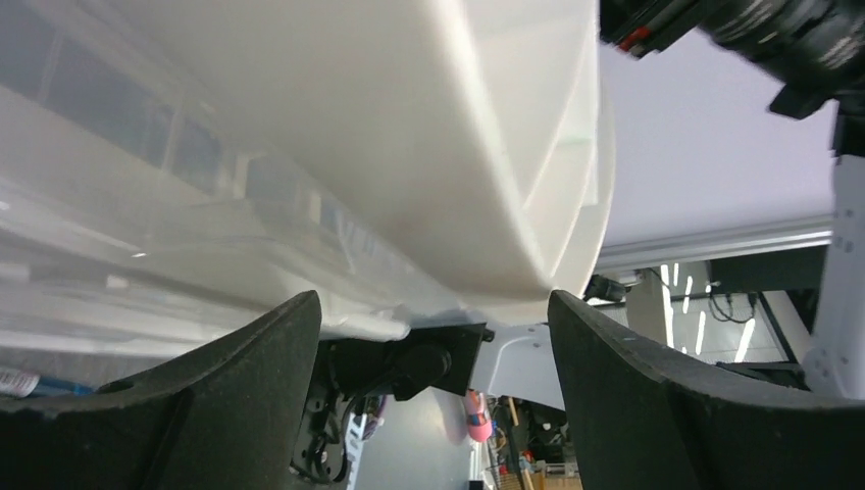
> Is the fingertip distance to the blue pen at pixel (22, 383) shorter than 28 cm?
yes
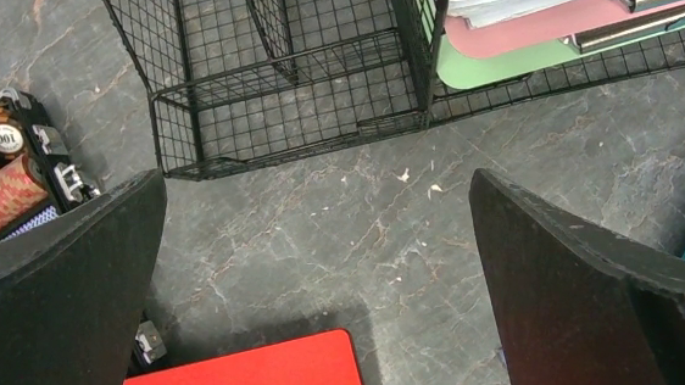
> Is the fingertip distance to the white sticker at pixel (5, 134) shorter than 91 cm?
yes
